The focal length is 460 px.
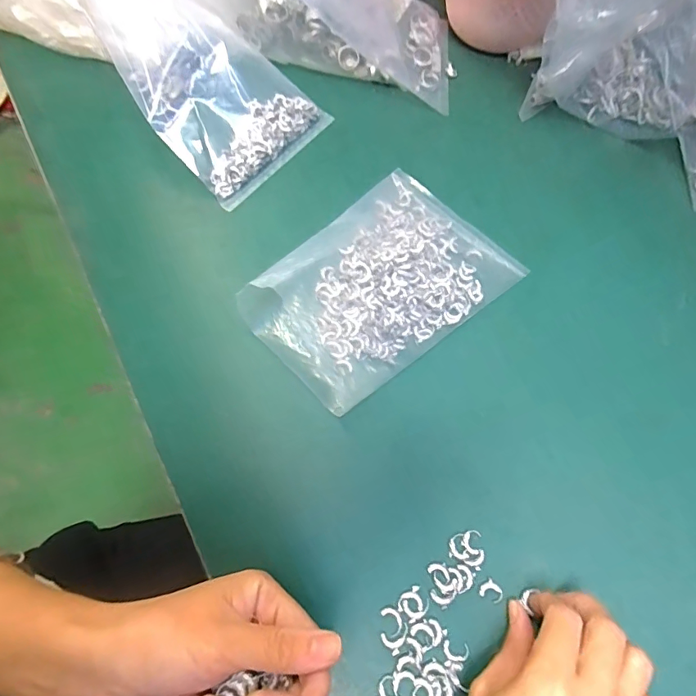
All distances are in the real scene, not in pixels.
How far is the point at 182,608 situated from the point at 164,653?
1.9 centimetres

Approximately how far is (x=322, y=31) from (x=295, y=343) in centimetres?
33.8

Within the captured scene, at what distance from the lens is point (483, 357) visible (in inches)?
13.32

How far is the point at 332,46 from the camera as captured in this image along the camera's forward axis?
464 millimetres

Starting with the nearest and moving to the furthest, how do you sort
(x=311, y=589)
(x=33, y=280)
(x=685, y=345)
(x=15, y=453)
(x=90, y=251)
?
(x=311, y=589) < (x=685, y=345) < (x=90, y=251) < (x=15, y=453) < (x=33, y=280)

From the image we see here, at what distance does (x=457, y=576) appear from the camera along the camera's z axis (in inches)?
11.10

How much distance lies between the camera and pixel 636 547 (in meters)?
0.287

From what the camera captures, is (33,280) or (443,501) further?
(33,280)

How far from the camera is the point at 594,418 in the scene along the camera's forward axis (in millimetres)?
321

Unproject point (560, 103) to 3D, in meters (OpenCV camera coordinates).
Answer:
(0.207, -0.238, 0.444)

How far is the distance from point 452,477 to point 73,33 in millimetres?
534

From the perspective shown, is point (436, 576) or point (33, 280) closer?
point (436, 576)

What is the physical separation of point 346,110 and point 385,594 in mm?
426

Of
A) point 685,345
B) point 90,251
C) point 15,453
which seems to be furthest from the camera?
point 15,453

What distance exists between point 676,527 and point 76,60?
66.5cm

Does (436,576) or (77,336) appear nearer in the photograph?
(436,576)

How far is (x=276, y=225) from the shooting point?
0.391 metres

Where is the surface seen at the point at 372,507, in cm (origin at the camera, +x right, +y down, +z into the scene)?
(1.6, 10.3, 29.4)

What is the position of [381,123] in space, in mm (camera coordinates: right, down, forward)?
(32, -216, 438)

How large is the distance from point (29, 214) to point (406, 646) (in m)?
1.509

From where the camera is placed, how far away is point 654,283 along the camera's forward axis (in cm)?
36.8

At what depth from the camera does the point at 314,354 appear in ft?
1.123

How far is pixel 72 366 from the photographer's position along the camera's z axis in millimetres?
1131
